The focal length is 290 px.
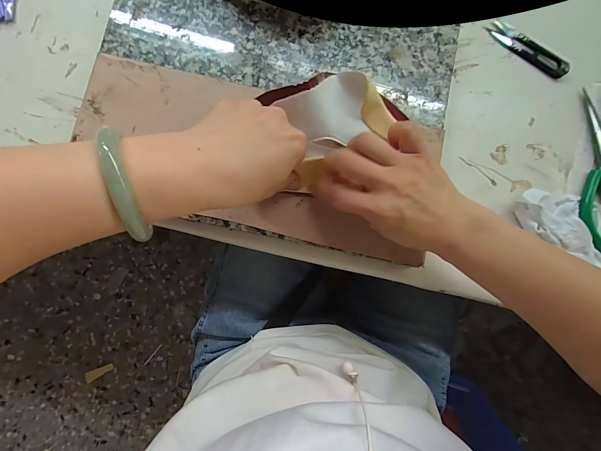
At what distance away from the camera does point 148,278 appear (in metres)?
1.001

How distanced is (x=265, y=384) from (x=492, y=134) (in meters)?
0.370

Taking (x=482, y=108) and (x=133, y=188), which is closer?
(x=133, y=188)

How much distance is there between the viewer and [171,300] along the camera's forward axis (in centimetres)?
100.4

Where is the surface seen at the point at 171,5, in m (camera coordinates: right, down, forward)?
(-0.141, -0.242, 0.318)

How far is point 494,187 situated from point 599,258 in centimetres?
13.0

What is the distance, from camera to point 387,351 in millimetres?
395

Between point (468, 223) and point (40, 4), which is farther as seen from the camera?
point (40, 4)

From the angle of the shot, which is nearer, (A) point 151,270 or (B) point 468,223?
(B) point 468,223

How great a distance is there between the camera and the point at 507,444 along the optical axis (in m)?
0.822

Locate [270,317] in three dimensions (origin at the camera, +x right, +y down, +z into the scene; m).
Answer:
(-0.041, 0.125, 0.396)

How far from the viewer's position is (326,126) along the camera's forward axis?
266 millimetres

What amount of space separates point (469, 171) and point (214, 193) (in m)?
0.290

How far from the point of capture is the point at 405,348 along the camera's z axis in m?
0.396

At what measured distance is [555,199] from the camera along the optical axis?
312 mm

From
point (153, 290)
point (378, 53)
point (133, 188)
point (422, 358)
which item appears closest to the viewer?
point (133, 188)

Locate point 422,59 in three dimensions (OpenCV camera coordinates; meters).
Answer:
(0.134, -0.181, 0.316)

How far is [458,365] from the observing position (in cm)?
99.8

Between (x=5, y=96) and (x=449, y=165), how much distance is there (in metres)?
0.511

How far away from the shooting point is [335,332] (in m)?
0.382

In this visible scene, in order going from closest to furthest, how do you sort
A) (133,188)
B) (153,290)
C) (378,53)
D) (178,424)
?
1. (133,188)
2. (178,424)
3. (378,53)
4. (153,290)

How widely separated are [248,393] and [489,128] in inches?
15.27

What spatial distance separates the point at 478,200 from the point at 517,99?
136mm
